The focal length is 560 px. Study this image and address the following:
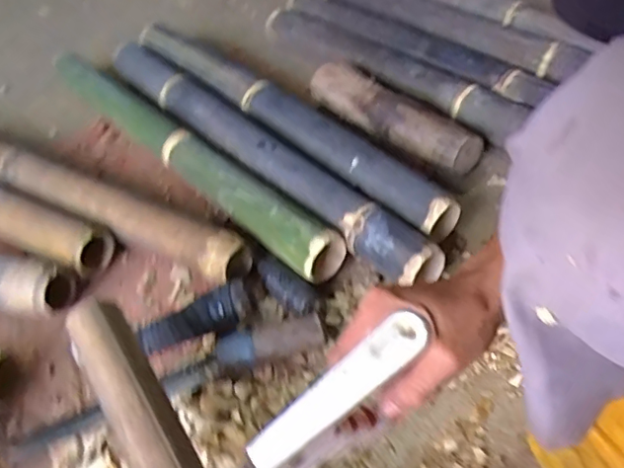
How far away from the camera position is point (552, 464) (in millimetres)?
461

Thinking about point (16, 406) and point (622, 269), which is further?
point (16, 406)

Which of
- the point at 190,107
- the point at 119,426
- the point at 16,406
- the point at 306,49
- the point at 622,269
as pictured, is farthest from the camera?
the point at 306,49

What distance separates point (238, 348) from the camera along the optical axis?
1.843ft

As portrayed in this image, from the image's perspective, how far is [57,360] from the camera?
0.61 meters

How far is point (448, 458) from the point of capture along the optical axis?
0.49 m

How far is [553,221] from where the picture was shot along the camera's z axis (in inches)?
7.14

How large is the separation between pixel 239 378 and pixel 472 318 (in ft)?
0.97

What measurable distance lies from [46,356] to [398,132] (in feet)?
1.55

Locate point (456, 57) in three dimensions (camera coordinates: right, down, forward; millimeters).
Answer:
(194, -236, 752)

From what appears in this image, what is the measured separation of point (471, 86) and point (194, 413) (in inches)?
19.67

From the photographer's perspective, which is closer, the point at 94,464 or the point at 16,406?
the point at 94,464

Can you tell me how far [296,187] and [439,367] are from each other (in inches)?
14.03

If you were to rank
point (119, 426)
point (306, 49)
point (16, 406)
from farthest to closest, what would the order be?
point (306, 49), point (16, 406), point (119, 426)

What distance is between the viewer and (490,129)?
68.5 cm

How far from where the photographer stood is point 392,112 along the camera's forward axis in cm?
68.7

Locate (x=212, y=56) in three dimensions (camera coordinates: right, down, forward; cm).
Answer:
(-14.4, -25.8, 82.4)

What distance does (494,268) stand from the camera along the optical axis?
35.2 cm

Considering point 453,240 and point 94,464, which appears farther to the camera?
point 453,240

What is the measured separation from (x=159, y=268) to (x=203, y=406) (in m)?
0.18

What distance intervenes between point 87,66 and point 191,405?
0.58m

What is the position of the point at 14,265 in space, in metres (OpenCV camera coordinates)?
(-0.313, 0.033, 0.600)

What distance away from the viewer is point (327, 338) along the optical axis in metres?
0.56
